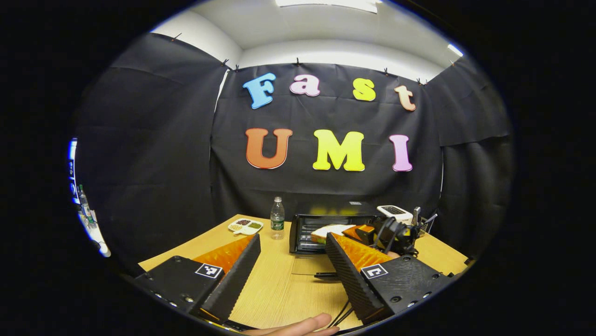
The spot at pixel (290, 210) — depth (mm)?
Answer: About 937 millimeters.
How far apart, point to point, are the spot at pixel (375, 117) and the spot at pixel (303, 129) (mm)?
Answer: My estimate is 564 millimeters.
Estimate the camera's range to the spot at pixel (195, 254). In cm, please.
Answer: Somewhere near 36.8 centimeters.
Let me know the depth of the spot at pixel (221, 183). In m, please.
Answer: Looks like 0.962 meters.
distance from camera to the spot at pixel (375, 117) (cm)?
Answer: It's roughly 94.0 centimeters from the lens.
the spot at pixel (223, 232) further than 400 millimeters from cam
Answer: Yes
